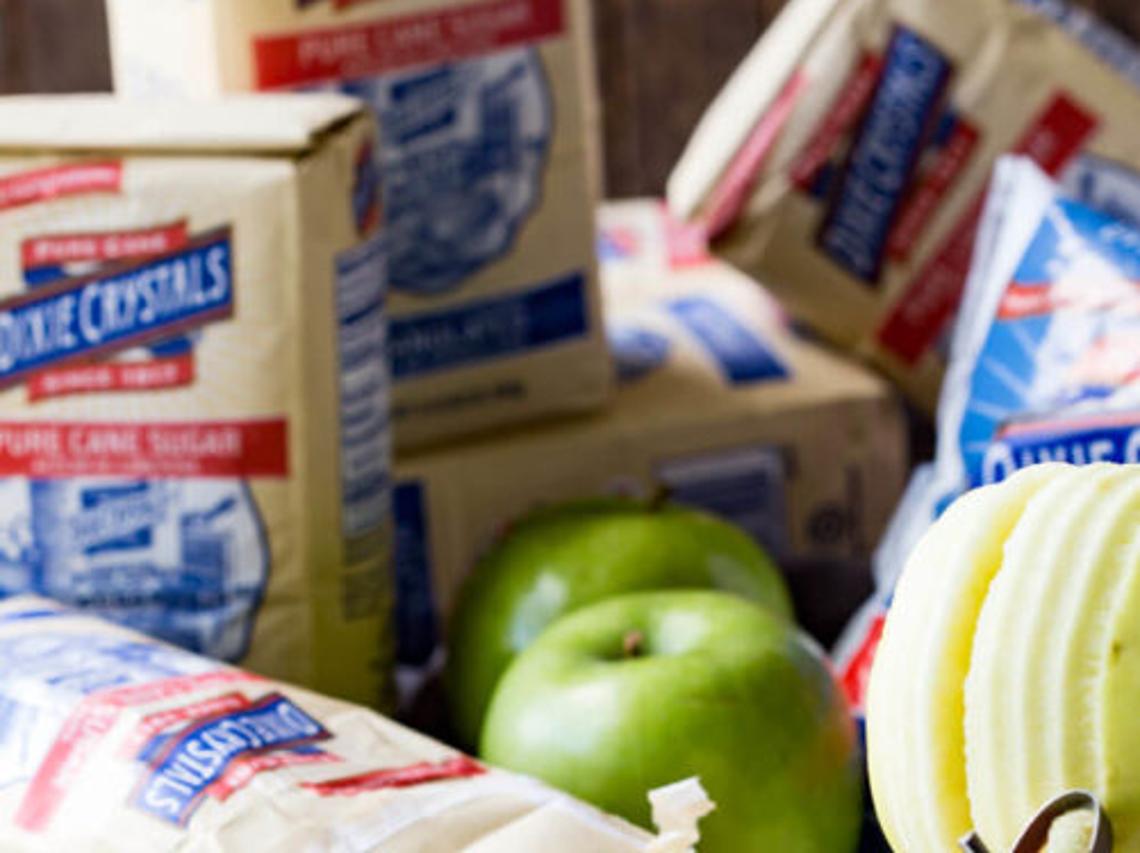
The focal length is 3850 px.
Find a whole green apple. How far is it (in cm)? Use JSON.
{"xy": [701, 729], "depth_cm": 80.4}
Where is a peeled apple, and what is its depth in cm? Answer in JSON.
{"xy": [1120, 694], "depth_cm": 59.5}
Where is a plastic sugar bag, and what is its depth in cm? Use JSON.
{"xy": [1084, 330], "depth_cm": 85.6}
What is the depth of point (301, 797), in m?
0.739
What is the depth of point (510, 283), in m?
0.966
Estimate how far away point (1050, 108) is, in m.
1.015
